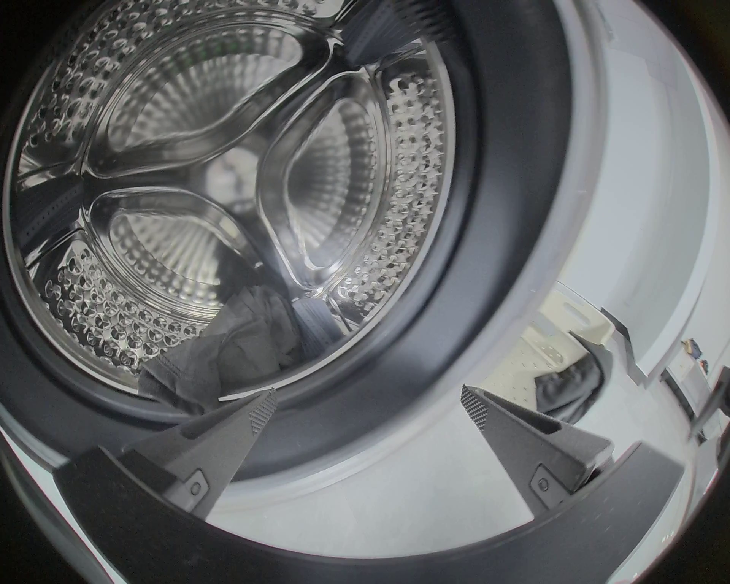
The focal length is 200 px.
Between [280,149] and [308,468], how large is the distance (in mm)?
350

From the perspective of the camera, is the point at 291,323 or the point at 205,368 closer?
the point at 205,368

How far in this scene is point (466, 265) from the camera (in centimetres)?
11.4

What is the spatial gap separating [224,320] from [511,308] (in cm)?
28.2

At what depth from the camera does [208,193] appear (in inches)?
8.16

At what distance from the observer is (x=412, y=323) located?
0.152 meters

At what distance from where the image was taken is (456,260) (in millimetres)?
120

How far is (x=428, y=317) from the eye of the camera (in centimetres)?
14.0

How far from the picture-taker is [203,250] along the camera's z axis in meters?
0.252

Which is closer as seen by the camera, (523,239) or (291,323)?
(523,239)

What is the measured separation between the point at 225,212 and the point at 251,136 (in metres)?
0.110

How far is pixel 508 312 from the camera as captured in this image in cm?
9.9

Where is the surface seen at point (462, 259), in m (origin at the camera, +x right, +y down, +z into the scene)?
(0.062, -0.020, 0.117)

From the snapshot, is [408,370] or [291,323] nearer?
[408,370]

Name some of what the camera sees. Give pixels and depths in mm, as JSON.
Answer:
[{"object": "dark garment", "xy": [236, 343], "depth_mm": 171}, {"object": "steel drum", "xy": [229, 151], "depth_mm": 189}]

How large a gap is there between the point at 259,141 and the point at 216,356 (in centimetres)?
25.9

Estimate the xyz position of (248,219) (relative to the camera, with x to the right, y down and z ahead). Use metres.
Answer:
(-0.169, -0.104, 0.251)

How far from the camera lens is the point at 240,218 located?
245mm
